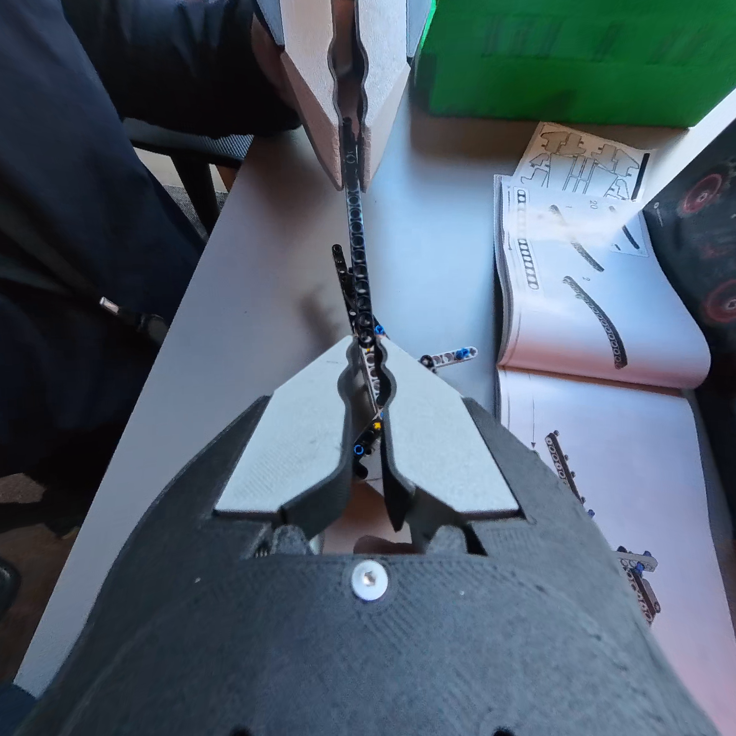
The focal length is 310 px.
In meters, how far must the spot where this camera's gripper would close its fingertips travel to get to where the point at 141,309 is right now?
0.248

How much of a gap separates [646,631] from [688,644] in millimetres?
206

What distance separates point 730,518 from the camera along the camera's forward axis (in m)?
0.189

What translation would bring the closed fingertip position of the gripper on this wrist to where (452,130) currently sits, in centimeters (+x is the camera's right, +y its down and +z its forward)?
(8.5, -22.3, 15.4)

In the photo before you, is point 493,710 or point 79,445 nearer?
point 493,710

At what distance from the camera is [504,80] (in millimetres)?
278

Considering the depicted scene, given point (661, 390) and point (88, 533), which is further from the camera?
point (661, 390)

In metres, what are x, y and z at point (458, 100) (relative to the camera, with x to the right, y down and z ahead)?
(0.087, -0.257, 0.297)

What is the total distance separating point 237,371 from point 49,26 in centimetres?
25.6

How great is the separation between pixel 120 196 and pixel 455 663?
35.8 cm

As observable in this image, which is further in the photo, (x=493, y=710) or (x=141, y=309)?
(x=141, y=309)

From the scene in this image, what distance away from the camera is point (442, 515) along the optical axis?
6.5 centimetres

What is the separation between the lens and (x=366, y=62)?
0.153m

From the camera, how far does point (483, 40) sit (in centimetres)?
25.2

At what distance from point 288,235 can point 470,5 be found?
0.711 ft

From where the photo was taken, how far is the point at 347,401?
0.347ft

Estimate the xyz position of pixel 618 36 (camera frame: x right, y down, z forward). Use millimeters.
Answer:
(198, -262, 244)

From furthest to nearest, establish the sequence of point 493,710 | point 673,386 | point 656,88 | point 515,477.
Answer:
point 656,88 → point 673,386 → point 515,477 → point 493,710

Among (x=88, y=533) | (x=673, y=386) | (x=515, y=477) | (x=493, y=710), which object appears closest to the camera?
(x=493, y=710)

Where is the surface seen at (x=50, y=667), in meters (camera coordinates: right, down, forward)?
(-0.165, 0.156, 0.160)

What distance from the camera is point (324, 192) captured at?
278 mm

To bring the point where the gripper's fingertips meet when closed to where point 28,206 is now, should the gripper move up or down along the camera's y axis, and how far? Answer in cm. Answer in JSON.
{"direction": "up", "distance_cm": 9.0}

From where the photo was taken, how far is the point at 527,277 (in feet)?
0.731

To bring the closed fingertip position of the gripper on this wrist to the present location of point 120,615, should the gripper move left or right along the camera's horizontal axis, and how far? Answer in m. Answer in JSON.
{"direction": "left", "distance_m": 0.039}

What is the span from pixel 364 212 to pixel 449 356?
15.9 centimetres

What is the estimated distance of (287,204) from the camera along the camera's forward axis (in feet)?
0.892

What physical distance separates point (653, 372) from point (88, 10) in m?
0.505
